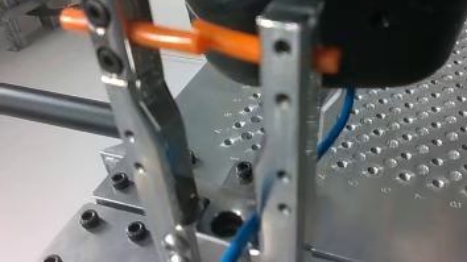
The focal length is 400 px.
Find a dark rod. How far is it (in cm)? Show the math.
Position in the image: (53, 107)
Edge pixels: (56, 126), (63, 93)
Apparent size = sqrt((63 - 56)**2 + (126 - 93)**2) = 34 px
True size ~ 3.0 cm
Distance = focal length * true size / apparent size = 400 * 3.0 / 34 = 35.3 cm
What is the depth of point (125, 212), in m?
0.235
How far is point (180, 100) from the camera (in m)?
0.324
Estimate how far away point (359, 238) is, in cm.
22.0
